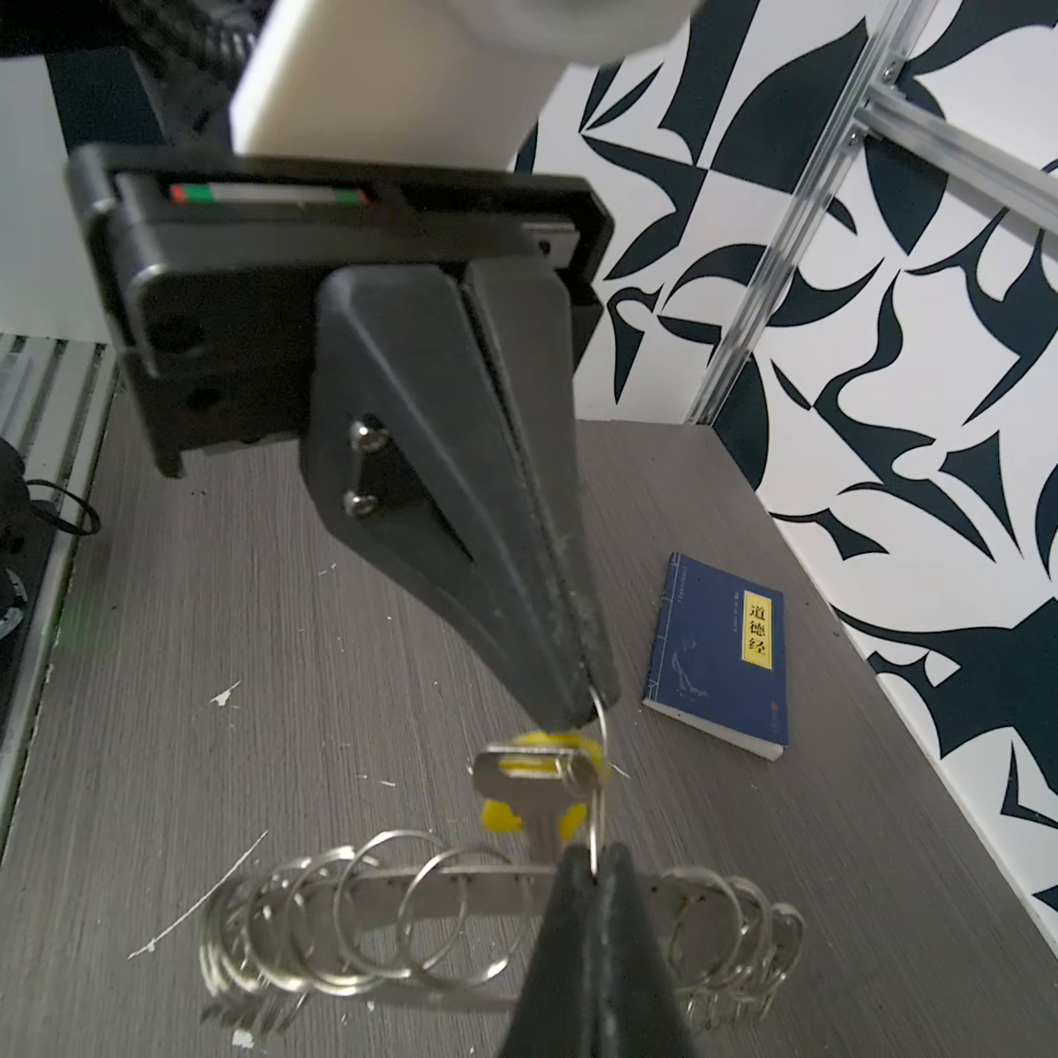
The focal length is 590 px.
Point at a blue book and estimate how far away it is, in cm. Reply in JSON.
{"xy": [718, 644], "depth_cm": 57.8}
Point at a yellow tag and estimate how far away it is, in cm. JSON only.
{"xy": [760, 611], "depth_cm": 62.3}
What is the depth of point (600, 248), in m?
0.146
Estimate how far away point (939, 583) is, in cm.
61.5
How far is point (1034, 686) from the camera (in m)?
0.539
